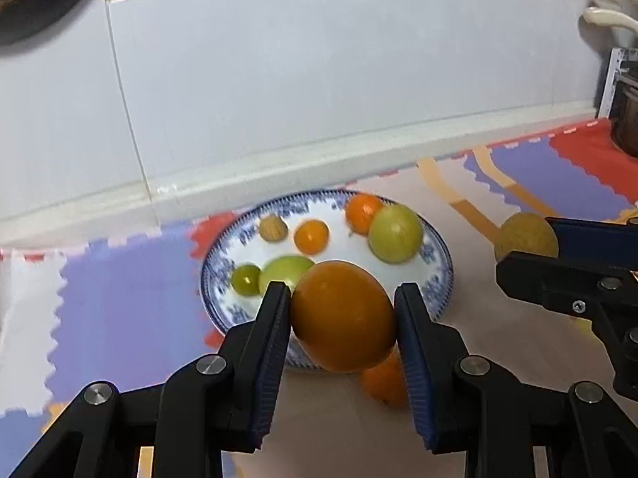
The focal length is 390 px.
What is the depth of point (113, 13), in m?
0.27
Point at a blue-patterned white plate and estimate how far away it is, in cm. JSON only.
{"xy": [240, 246], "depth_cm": 36.0}
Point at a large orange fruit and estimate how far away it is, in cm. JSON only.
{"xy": [341, 311], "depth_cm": 10.5}
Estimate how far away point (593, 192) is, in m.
0.44
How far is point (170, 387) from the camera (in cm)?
6.8
